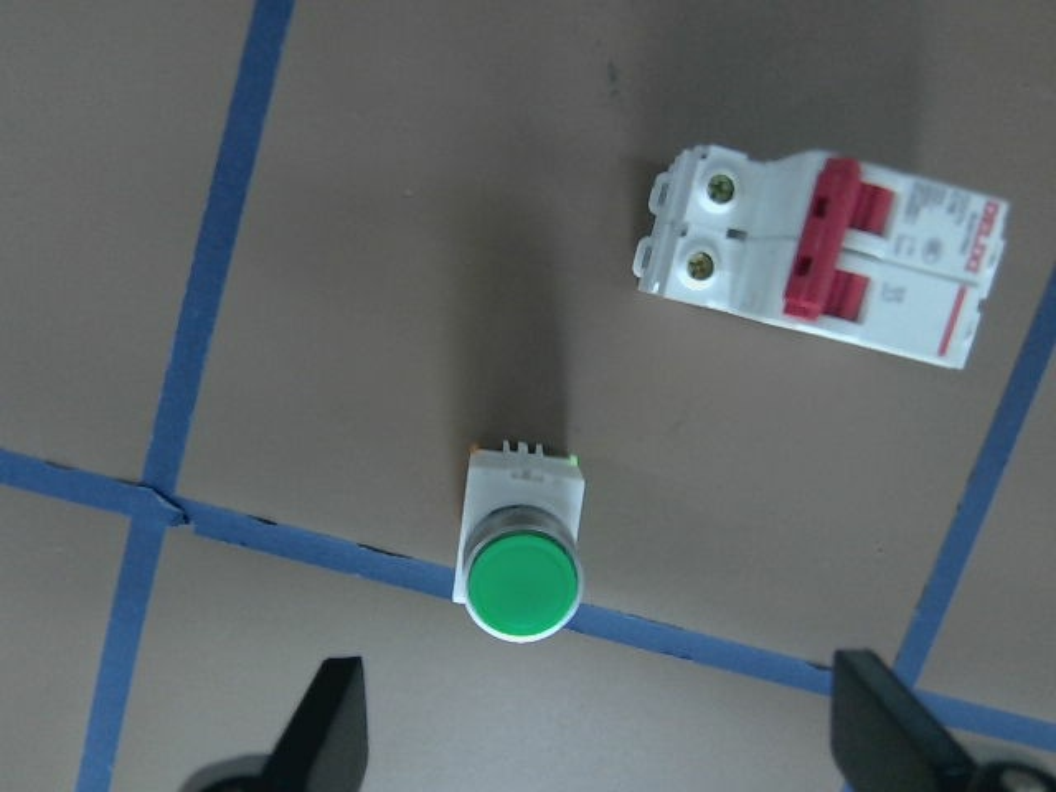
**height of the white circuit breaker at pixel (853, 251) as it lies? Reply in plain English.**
It's 0.07 metres tall.

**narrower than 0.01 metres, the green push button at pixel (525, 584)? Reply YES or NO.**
NO

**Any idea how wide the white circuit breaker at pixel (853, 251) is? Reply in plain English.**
That'd be about 0.03 metres.

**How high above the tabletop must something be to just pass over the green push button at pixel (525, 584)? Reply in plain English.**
It reaches 0.06 metres.

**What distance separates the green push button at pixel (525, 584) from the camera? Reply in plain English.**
0.17 metres.

